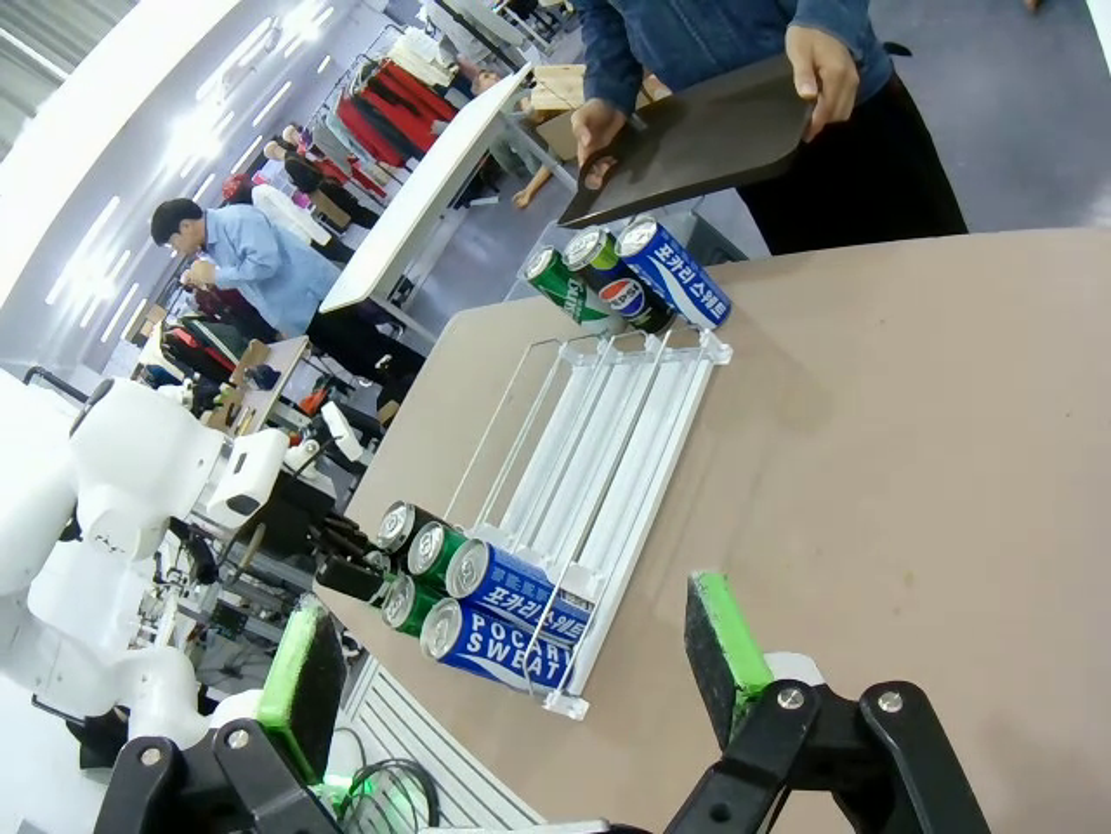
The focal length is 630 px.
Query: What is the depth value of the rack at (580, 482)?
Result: It's 0.662m away.
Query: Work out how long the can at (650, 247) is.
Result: Roughly 0.138m at its longest.
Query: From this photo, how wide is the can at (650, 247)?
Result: Best guess: 0.050m.
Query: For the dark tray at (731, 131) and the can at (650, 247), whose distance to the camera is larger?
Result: The dark tray is further away.
